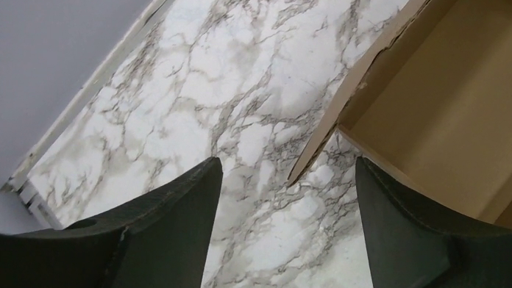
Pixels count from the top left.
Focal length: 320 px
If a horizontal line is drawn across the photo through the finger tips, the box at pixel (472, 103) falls above it.
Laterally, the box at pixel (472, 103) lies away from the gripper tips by 7.8 inches to the right.
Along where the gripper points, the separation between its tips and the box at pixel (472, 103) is 6.4 inches.
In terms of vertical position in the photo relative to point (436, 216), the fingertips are further up.
